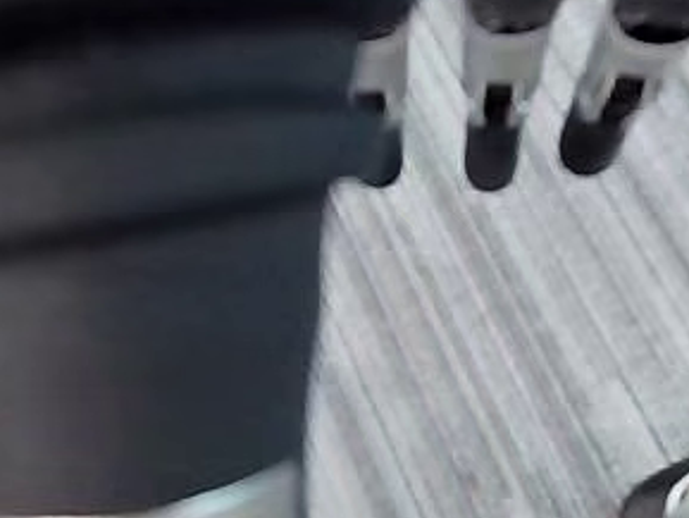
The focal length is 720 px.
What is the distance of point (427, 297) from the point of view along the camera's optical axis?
0.611 m

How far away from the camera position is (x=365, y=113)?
0.094 m

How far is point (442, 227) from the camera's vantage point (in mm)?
625

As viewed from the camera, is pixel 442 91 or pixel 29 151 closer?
pixel 29 151

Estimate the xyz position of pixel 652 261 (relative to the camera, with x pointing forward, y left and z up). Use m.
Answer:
(0.542, -0.235, -0.002)

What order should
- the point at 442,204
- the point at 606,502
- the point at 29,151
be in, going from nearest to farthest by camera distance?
the point at 29,151
the point at 606,502
the point at 442,204

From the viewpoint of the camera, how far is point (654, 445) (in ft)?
1.642

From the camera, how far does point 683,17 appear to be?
0.360ft

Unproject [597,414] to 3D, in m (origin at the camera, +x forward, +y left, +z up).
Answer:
(0.523, -0.191, -0.117)

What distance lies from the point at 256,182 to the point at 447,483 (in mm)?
513

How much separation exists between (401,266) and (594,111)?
1.406 feet

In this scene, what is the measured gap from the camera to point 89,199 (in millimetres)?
83

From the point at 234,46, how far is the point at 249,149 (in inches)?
0.43

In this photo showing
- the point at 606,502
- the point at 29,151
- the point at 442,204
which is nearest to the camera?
the point at 29,151

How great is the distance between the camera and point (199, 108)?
84 mm

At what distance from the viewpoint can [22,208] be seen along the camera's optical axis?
0.083 metres

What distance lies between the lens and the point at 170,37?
0.082m

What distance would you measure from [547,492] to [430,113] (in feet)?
1.140

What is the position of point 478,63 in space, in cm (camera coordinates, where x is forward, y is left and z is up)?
(14.2, -2.6, 3.7)

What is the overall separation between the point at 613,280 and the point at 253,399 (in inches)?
19.83

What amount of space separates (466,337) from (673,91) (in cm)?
25.2

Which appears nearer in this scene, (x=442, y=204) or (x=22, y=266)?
(x=22, y=266)

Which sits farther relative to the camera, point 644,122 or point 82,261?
point 644,122
